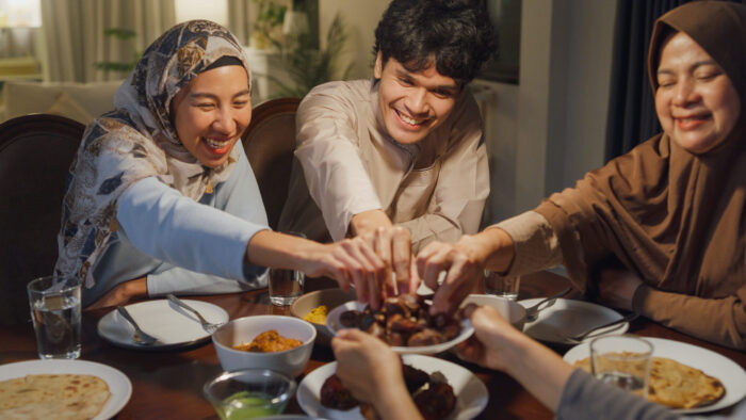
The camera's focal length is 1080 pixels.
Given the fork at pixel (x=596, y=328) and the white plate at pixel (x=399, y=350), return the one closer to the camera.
The white plate sits closer.
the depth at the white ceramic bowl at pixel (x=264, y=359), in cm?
Its depth is about 139.7 cm.
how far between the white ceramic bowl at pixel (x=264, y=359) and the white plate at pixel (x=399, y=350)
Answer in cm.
The distance is about 18.5 cm.
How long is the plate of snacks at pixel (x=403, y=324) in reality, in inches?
7.3 in.
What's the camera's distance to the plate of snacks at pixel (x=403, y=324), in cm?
Estimated at 136.6 cm.
